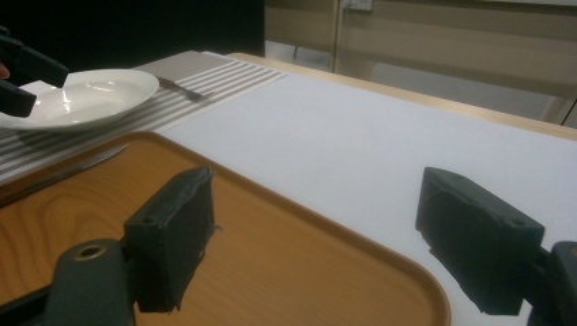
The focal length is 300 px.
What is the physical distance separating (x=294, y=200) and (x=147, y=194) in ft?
0.468

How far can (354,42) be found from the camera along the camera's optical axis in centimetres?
156.5

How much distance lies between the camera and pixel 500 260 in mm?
66

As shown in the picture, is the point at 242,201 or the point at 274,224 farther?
the point at 242,201

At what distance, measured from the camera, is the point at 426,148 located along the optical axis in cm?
35.6

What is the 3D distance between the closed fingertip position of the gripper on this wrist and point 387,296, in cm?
13.2

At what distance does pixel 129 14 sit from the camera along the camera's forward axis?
25.40 inches

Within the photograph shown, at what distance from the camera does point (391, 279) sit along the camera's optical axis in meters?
0.208

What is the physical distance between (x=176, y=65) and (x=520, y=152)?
0.603 meters

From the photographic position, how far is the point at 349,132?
1.275ft

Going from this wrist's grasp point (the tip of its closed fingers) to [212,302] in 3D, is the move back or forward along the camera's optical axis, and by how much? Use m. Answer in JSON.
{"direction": "forward", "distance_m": 0.084}

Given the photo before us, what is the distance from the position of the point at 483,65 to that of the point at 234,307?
61.62 inches

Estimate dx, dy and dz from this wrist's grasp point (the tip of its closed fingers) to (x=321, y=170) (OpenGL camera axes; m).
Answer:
(0.028, 0.001, -0.209)

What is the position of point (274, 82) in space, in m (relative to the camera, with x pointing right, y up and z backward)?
(-0.024, 0.148, -0.535)

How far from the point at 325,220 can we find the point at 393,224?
64mm

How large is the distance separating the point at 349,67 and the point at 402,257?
1.586 metres

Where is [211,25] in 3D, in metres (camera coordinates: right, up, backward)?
(-0.219, 0.403, -0.853)

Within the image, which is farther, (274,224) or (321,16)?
(321,16)

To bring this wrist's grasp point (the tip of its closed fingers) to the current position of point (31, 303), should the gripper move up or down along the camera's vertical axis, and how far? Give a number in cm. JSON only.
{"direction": "down", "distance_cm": 1.7}

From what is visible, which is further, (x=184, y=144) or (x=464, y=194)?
(x=184, y=144)

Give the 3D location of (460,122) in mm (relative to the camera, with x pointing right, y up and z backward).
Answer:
(242, 57, -410)

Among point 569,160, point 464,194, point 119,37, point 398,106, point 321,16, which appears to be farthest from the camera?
point 321,16

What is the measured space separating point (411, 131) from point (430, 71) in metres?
1.249

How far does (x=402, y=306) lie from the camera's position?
192 mm

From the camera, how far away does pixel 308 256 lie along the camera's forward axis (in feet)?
0.740

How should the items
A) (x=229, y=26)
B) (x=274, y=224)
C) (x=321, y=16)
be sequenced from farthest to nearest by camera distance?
(x=321, y=16) → (x=229, y=26) → (x=274, y=224)

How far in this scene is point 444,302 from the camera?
0.596ft
